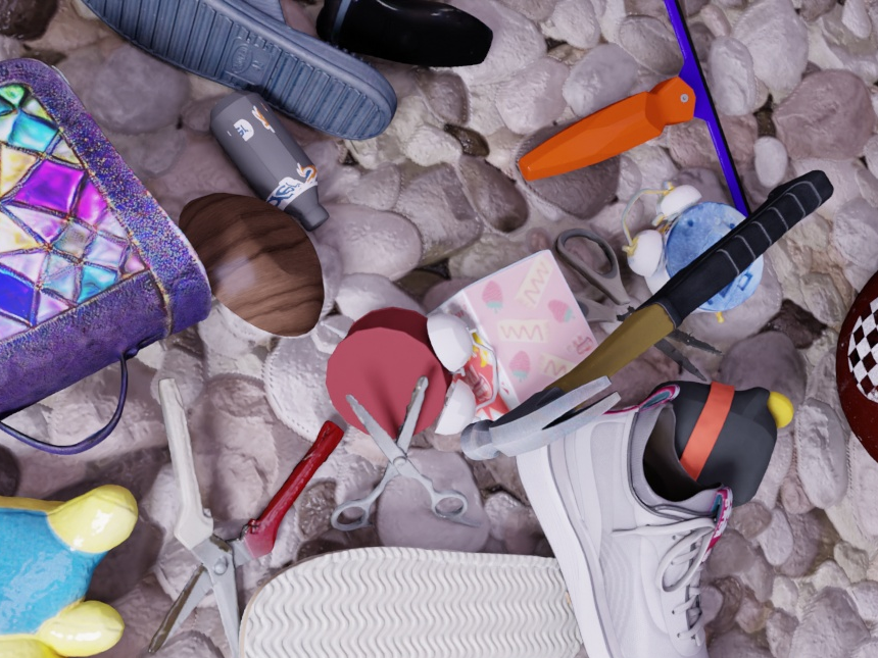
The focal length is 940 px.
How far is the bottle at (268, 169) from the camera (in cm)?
67.9
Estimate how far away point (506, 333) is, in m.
0.64
